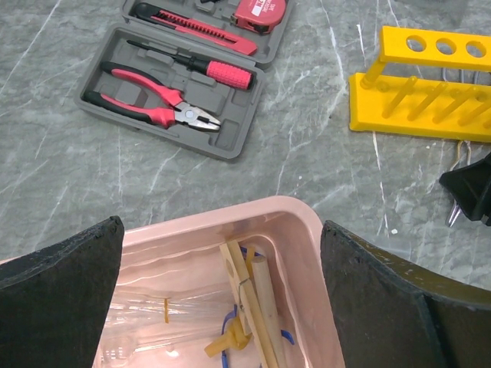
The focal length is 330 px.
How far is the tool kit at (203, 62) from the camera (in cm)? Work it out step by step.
Actual size ≈ 20.0 cm
Opposite edges: (108, 30), (263, 83)
Apparent size = √((263 - 108)² + (83 - 30)²) = 164 px
Distance from the camera = focal length × actual size / apparent size = 330 × 20.0 / 164 = 40.2 cm
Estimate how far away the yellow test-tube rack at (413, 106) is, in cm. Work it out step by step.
Actual size ≈ 12.1 cm
Opposite edges: (450, 138), (459, 34)
Apparent size = √((459 - 450)² + (138 - 34)²) = 104 px
Distance from the camera = focal length × actual size / apparent size = 330 × 12.1 / 104 = 38.4 cm
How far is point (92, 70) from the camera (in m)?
0.386
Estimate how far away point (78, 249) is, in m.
0.106
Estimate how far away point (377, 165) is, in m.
0.408
